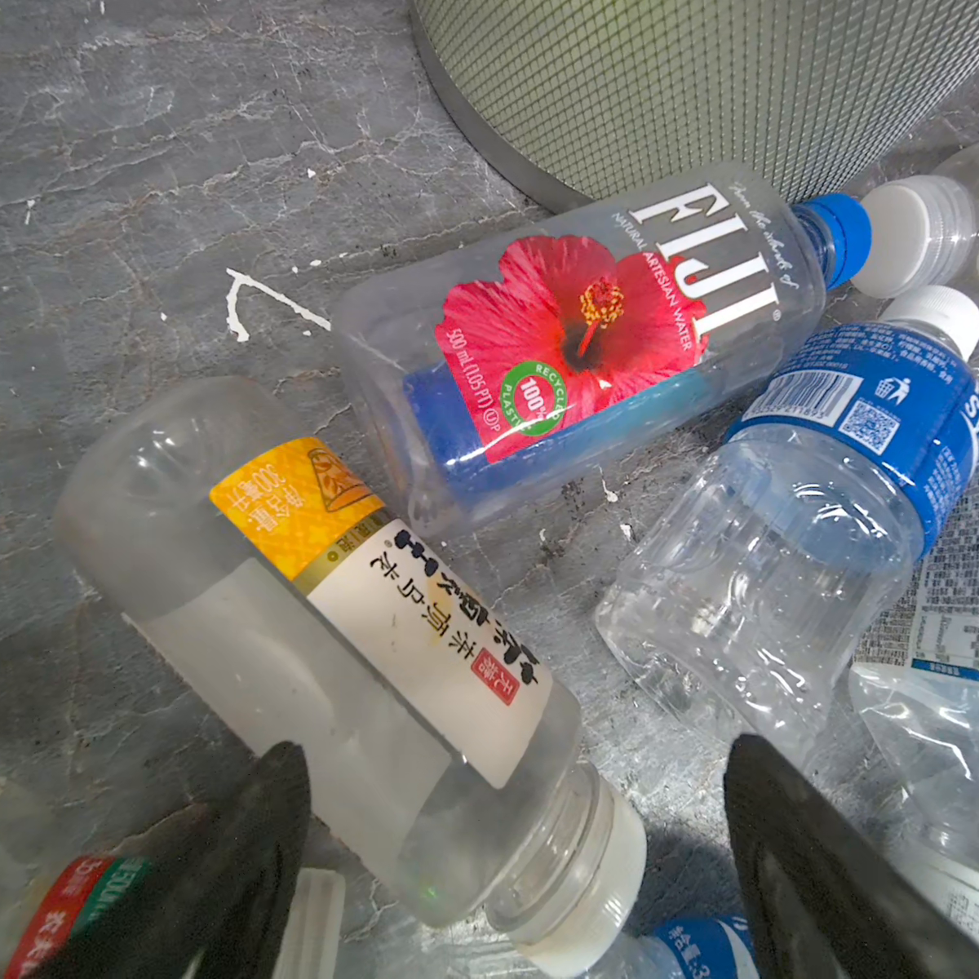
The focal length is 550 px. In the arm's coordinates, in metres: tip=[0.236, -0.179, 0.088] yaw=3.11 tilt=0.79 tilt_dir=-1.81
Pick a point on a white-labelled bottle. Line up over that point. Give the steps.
White-labelled bottle: at (306, 613)
Going straight down, the gripper lands at: (500, 759)
Error right in the picture ≈ -0.041 m
Error up in the picture ≈ 0.028 m
Picture right, in the arm's axes = (cos(yaw), sin(yaw)) = (cos(3.11), sin(3.11)) = (-1.000, 0.032)
Picture up, in the arm's axes = (-sin(yaw), cos(yaw)) = (-0.032, -1.000)
Move = error right * picture right + error up * picture up = -0.041 * (-1.000, 0.032) + 0.028 * (-0.032, -1.000) = (0.040, -0.029) m
Goal = tip + move = (0.236, -0.179) + (0.040, -0.029) = (0.276, -0.208) m
Length of the move = sqrt(0.040^2 + (-0.029)^2) = 0.049 m
Lined up already (within 0.02 m)? 0.049 >= 0.02, so no
